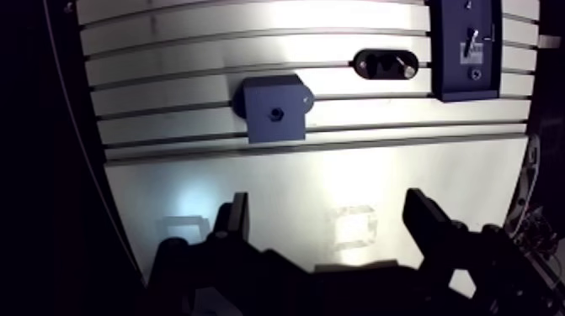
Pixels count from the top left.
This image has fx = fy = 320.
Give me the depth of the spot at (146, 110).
18.2 in
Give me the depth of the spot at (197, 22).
16.2 in
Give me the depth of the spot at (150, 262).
22.3 in
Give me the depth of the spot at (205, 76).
17.5 in
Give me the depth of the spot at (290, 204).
20.9 in
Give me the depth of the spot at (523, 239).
67.5 in
